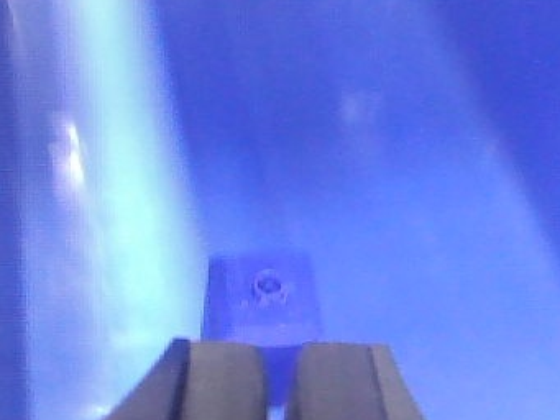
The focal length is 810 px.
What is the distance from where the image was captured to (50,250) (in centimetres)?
43.1

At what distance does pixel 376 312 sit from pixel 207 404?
1.093 ft

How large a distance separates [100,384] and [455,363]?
0.573ft

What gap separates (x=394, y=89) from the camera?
1.747 feet

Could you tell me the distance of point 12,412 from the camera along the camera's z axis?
365 mm

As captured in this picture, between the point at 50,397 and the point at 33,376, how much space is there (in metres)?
0.014

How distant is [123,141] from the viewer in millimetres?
390

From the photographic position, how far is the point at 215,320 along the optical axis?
32.5 cm

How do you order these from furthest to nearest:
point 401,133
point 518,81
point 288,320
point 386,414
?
point 401,133 → point 518,81 → point 288,320 → point 386,414

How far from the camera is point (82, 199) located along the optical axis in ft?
1.490

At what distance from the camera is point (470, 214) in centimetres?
47.2

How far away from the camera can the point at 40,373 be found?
38.9 centimetres

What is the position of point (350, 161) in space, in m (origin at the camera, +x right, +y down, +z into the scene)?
(0.043, -0.029, 0.491)

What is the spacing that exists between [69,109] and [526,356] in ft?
0.972

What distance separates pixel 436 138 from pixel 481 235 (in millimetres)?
75

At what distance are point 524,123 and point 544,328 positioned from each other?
11.8 cm

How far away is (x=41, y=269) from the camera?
423mm

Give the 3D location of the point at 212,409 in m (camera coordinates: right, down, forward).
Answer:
(-0.008, 0.024, 0.099)

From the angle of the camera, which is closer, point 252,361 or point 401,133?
point 252,361

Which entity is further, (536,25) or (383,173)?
(383,173)

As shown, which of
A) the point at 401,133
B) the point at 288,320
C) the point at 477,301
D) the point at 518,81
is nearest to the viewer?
the point at 288,320

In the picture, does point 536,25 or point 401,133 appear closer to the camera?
point 536,25

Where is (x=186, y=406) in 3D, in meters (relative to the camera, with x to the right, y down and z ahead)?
(-0.011, 0.024, 0.099)
